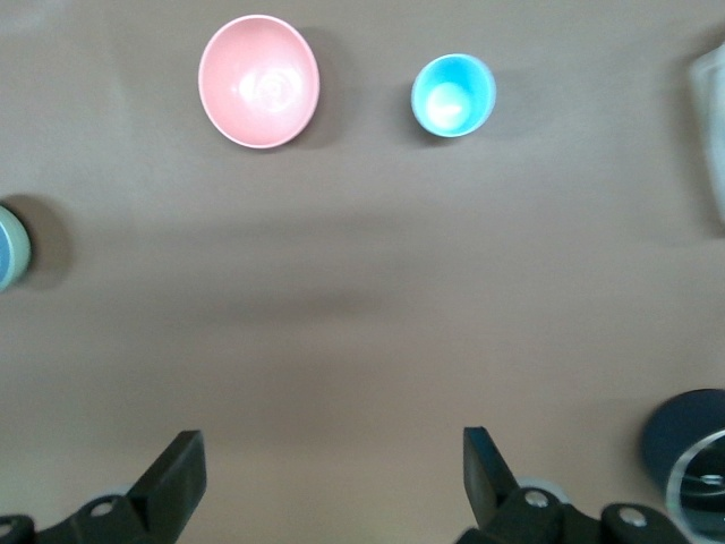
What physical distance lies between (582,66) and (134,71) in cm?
53.0

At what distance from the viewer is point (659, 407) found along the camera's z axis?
550 millimetres

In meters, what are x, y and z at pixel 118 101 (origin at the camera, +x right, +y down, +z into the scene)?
(-0.314, -0.219, 0.553)

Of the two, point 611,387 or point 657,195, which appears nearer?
point 657,195

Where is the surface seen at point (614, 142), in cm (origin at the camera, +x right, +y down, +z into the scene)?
(27.8, -14.7, 48.5)

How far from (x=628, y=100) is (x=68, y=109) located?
26.73 inches

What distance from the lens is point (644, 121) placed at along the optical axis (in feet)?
1.563

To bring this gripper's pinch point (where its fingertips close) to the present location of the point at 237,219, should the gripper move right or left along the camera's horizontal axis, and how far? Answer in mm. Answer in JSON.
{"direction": "left", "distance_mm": 155}

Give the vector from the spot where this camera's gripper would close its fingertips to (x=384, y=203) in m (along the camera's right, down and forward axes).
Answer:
(0.034, -0.146, 0.372)

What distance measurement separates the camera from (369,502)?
2.109ft

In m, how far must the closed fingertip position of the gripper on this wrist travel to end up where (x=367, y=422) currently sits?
0.471

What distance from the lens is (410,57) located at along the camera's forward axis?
0.494 m

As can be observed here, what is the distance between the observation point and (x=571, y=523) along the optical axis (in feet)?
0.327

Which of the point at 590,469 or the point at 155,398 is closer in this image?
the point at 590,469

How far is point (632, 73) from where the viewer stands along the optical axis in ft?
1.531

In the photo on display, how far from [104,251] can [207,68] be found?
298 millimetres

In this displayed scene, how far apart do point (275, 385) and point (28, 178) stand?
1.455 ft

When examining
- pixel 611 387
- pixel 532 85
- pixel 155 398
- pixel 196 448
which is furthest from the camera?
pixel 155 398

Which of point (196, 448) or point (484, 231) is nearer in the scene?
point (196, 448)

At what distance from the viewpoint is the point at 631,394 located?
551mm

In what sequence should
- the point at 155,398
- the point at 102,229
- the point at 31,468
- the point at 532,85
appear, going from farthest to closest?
the point at 31,468
the point at 155,398
the point at 102,229
the point at 532,85

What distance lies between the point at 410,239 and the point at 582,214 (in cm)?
20.2

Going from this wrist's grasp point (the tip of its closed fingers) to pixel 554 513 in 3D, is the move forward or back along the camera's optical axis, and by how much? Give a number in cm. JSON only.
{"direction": "back", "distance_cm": 6.5}

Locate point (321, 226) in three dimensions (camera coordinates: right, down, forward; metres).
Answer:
(-0.056, -0.060, 0.553)

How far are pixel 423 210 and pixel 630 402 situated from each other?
1.186 ft

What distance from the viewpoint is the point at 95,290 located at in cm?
62.3

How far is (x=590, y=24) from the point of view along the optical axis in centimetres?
46.2
